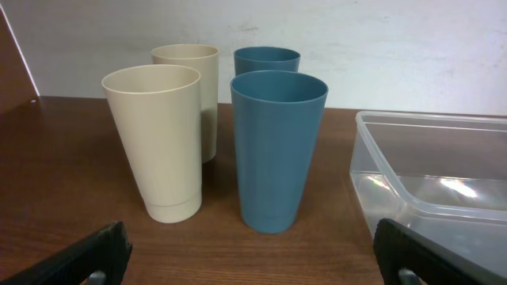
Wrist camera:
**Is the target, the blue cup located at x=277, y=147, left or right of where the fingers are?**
Right.

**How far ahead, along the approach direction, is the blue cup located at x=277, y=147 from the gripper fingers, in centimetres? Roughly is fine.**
Approx. 13 centimetres.

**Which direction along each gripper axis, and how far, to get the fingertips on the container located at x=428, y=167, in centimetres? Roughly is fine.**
26 centimetres to the right, 13 centimetres down, 26 centimetres forward.

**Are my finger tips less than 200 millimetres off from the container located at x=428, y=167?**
No.

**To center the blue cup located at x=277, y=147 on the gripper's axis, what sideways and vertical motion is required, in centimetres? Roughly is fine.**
2 centimetres to the right, 3 centimetres down.

